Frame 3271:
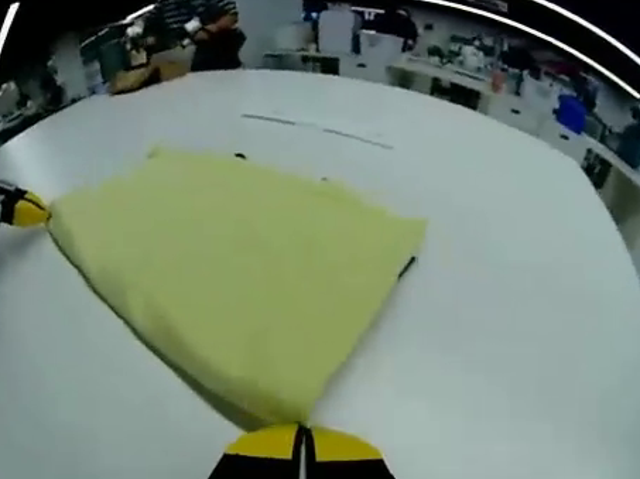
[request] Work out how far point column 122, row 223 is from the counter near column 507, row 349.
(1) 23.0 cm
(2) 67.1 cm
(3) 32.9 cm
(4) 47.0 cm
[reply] 3
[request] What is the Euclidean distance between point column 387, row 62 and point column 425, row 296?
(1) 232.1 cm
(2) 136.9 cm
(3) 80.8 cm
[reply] 1
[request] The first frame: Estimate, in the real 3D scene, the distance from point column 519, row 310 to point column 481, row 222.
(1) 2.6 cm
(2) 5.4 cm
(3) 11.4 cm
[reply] 3
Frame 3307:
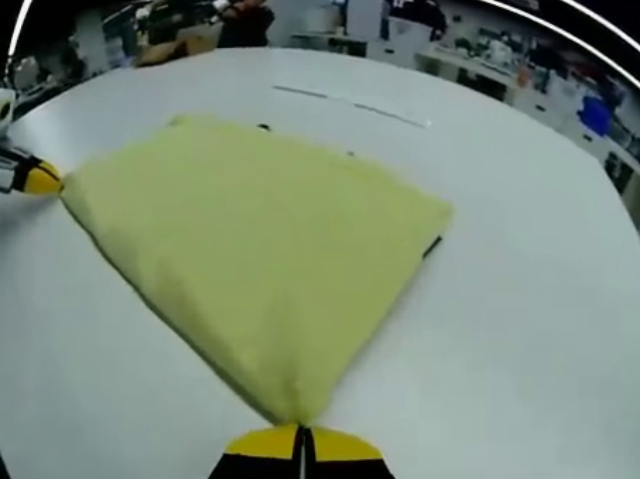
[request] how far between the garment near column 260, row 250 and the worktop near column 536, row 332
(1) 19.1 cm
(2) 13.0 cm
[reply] 1
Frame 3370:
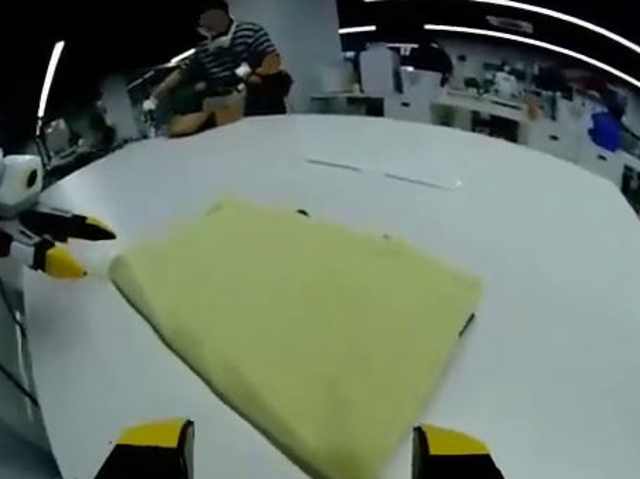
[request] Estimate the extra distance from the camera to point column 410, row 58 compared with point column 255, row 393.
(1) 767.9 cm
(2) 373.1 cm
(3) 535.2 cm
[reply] 2
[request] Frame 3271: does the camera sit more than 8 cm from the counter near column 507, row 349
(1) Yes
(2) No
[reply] 1
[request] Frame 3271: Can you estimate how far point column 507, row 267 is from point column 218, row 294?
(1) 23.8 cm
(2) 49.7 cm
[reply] 1
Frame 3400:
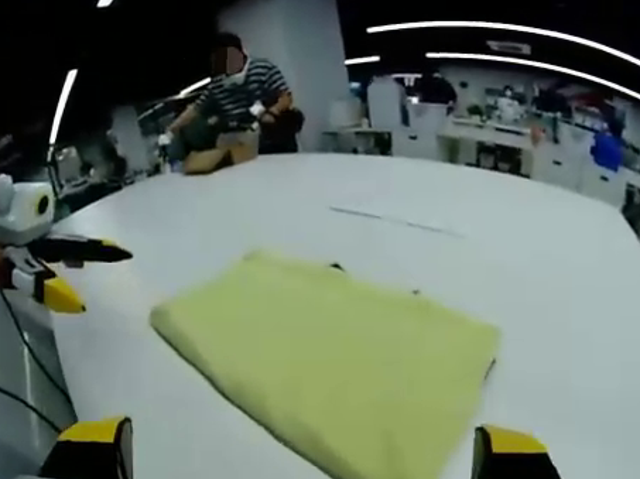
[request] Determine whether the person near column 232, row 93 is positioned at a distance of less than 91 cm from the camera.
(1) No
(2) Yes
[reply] 1
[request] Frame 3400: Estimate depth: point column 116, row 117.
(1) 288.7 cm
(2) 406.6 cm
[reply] 2
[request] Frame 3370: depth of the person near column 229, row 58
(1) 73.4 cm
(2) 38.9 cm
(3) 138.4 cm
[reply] 3
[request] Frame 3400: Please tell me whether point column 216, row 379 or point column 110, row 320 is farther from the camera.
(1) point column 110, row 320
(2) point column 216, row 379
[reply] 1
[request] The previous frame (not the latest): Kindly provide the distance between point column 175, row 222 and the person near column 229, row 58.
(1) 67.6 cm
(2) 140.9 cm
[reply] 2
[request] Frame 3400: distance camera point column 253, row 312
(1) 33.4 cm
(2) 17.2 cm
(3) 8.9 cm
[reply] 1
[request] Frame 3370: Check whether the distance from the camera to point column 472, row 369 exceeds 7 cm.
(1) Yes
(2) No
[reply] 1
